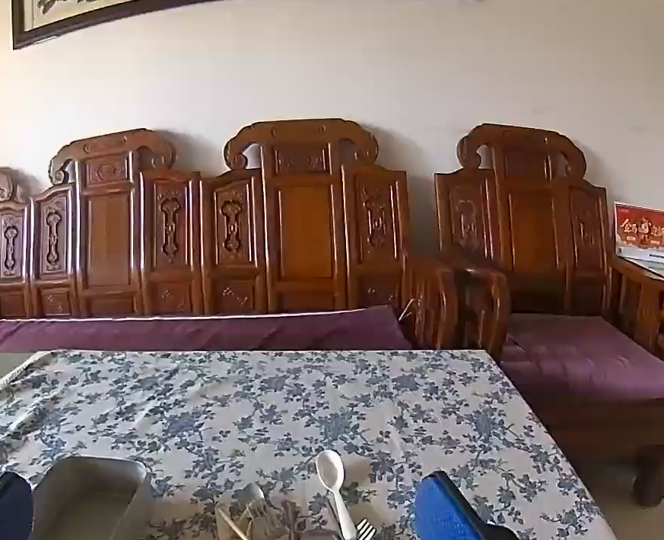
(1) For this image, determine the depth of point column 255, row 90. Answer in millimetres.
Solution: 1572 millimetres
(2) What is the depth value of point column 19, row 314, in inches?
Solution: 61.0 inches
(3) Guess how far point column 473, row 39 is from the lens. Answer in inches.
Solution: 60.5 inches
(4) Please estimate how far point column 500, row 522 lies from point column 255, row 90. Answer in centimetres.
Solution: 151.3 centimetres
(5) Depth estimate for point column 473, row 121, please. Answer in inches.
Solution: 62.7 inches
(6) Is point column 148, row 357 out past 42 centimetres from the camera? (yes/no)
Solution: Yes
